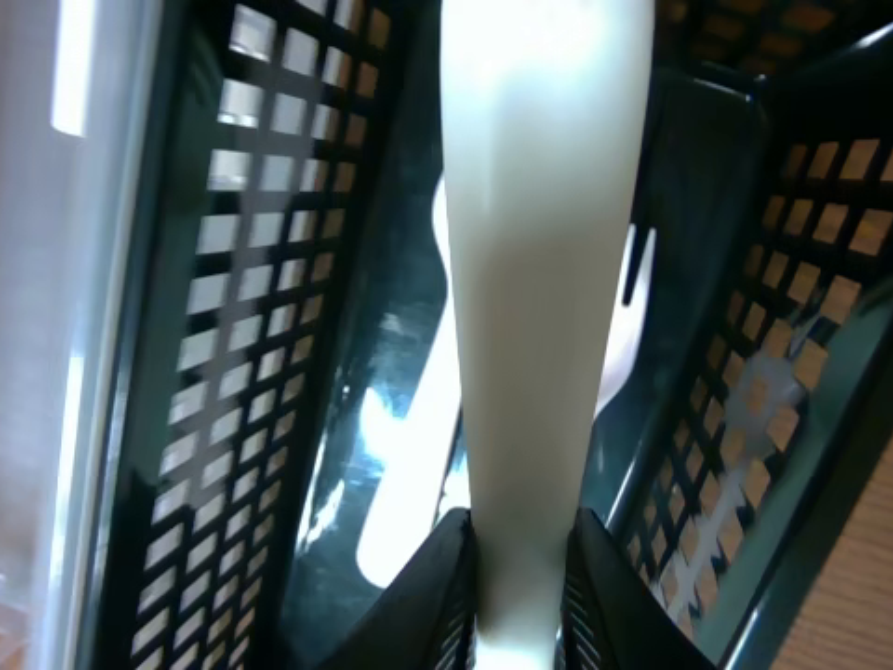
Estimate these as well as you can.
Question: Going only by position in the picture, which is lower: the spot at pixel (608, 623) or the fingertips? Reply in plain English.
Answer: The spot at pixel (608, 623) is lower in the picture.

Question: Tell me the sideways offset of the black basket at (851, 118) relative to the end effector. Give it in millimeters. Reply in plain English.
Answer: Measured left/right from the fingertips, the black basket at (851, 118) sits 64 mm right.

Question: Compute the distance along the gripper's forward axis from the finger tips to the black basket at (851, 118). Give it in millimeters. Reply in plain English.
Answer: Along where the gripper points, the separation between its tips and the black basket at (851, 118) is 51 mm.

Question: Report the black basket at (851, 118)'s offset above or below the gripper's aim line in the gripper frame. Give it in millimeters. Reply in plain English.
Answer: In the eye-in-hand camera, the up/down gap between the gripper's aim and the black basket at (851, 118) is 61 mm up.

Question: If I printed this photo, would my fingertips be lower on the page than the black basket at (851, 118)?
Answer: Yes.

